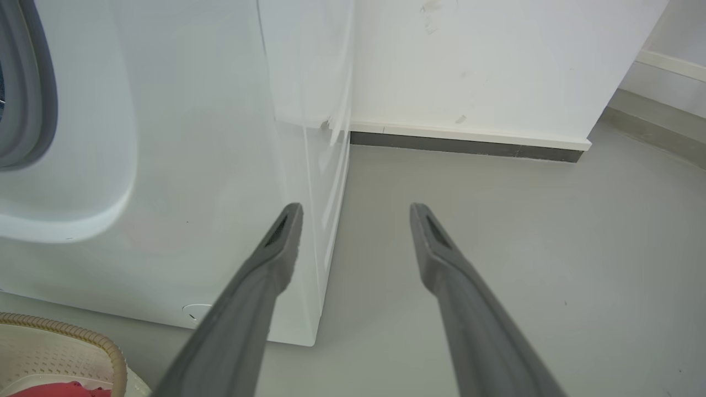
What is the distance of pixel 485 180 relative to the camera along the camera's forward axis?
729 mm

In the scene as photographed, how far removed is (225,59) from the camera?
13.2cm

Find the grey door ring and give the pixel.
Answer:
[33, 100]

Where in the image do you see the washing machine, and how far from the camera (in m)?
[193, 166], 0.179 m

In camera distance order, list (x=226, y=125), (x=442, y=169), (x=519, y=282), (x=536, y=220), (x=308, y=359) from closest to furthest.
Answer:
(x=226, y=125) < (x=308, y=359) < (x=519, y=282) < (x=536, y=220) < (x=442, y=169)

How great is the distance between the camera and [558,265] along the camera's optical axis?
526 mm

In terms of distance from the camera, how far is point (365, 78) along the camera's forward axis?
71.0 centimetres

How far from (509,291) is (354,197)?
1.239ft

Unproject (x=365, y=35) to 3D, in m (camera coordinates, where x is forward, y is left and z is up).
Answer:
(0.647, -0.034, 0.383)

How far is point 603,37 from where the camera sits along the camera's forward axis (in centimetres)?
58.2

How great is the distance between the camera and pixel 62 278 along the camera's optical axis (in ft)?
1.08

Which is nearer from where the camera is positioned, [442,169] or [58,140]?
[58,140]

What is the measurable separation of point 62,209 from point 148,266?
100 millimetres

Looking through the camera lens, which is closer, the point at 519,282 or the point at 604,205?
the point at 519,282

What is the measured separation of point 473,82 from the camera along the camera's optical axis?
678mm

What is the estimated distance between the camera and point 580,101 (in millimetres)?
675

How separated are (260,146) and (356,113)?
648mm

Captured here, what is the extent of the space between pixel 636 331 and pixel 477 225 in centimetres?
31.0

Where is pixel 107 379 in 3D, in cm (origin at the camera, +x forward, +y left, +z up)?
(32.9, 31.3, -23.7)
